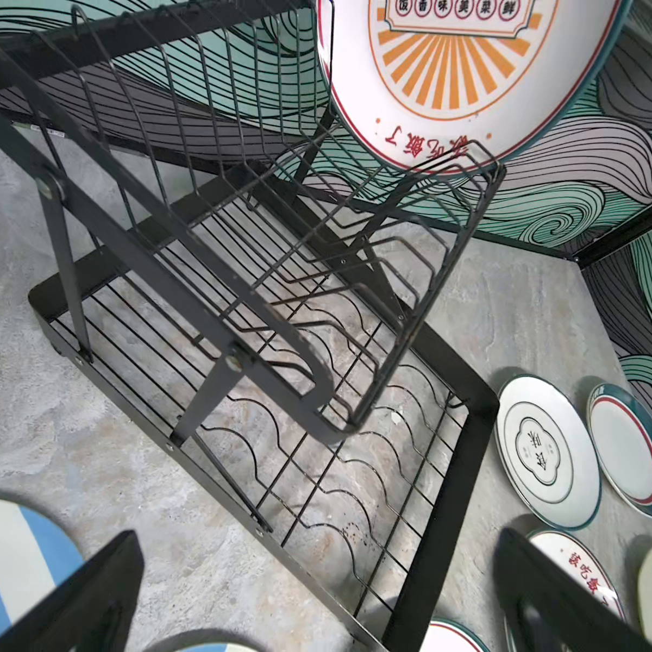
<question>Should you shift left or right to be lined up with the round white teal-rimmed ceramic plate at pixel (453, 75)?</question>
<answer>right</answer>
<question>How far forward is the round white teal-rimmed ceramic plate at pixel (453, 75), measured from the fingertips along where the gripper points?</question>
<answer>about 256 millimetres</answer>
